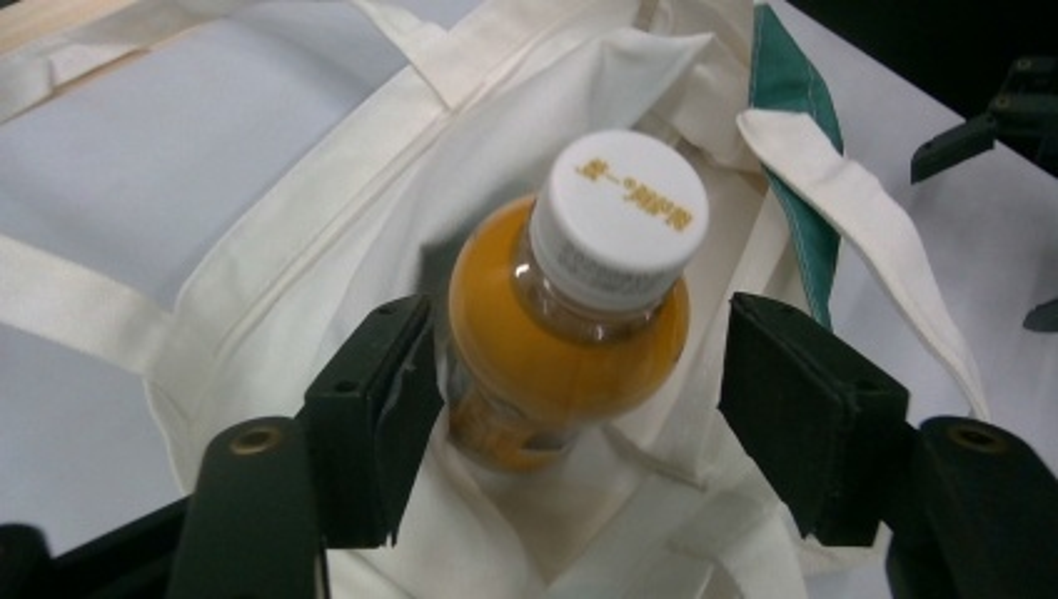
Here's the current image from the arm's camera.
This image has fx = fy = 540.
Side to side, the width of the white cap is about 0.03 m.
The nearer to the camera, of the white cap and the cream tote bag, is the white cap.
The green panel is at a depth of 0.22 m.
